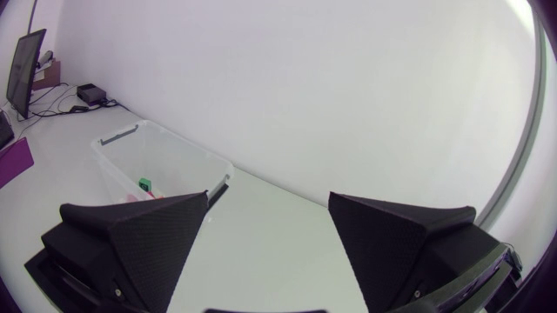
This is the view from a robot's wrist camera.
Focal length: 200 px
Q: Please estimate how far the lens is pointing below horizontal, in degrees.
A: 27
